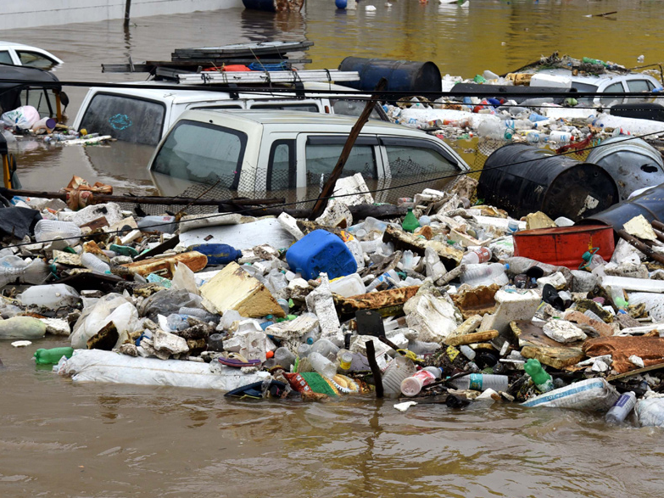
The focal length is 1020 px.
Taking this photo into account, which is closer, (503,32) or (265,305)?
(265,305)

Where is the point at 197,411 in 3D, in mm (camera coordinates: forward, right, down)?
(5983, -800, 961)

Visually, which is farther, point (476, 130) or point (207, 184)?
point (476, 130)

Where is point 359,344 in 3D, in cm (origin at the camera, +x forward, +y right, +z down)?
(682, 18, 64)

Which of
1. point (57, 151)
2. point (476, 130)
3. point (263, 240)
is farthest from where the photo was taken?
point (476, 130)

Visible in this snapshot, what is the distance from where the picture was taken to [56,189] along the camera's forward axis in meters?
11.4

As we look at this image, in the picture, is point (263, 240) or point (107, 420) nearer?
point (107, 420)

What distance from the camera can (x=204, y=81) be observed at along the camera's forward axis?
39.1 feet

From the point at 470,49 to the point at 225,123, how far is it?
68.0 ft

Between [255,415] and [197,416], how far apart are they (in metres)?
0.34

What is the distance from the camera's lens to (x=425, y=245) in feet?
28.3

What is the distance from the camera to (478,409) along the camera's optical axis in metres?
6.31

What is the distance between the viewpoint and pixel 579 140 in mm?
15639

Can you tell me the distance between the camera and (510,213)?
35.3 feet

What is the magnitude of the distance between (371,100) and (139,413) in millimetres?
3957

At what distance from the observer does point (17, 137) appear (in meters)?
13.8

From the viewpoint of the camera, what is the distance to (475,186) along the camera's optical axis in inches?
435

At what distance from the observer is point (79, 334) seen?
22.6ft

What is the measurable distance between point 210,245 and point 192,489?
12.3ft

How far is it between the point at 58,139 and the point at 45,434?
8573mm

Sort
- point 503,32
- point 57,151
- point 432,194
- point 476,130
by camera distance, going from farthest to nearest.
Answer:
1. point 503,32
2. point 476,130
3. point 57,151
4. point 432,194

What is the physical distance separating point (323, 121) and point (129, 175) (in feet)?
7.19

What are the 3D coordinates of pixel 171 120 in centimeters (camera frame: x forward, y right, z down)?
(1034, -162, -130)
